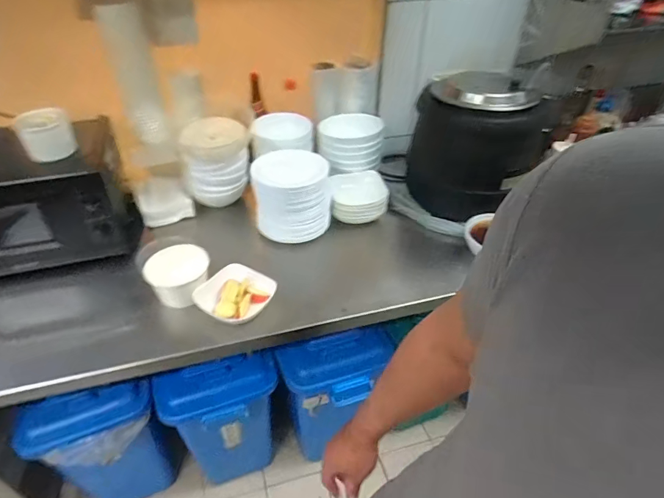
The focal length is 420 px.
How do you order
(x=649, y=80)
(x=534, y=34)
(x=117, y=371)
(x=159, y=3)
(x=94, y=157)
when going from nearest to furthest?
(x=117, y=371)
(x=94, y=157)
(x=159, y=3)
(x=534, y=34)
(x=649, y=80)

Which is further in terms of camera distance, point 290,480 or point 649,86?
point 649,86

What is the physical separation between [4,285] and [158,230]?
39.9cm

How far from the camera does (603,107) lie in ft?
5.627

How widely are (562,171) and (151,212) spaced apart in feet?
3.853

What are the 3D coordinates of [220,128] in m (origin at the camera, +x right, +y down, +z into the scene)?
(-0.322, -0.347, 1.202)

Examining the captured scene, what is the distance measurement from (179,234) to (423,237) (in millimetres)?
743

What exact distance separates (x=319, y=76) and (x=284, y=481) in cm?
153.5

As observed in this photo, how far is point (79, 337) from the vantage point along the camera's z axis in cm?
105.8

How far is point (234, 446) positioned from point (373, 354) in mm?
587

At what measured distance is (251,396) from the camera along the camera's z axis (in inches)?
46.52

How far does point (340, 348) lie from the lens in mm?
1282

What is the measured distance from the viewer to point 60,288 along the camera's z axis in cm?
104.8

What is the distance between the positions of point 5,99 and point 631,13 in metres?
2.145

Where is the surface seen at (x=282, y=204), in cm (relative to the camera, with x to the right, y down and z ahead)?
(-13.2, -11.7, 111.2)

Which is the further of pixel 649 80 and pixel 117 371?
pixel 649 80

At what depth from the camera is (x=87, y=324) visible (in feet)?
3.513

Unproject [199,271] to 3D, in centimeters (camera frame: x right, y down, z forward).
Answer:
(-30.8, 5.3, 96.6)

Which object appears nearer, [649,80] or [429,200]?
[429,200]

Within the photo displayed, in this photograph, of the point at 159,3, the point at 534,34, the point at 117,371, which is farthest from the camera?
the point at 534,34

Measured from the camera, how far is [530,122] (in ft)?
3.806

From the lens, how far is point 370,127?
1.448 metres

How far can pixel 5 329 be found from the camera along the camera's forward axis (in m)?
0.998
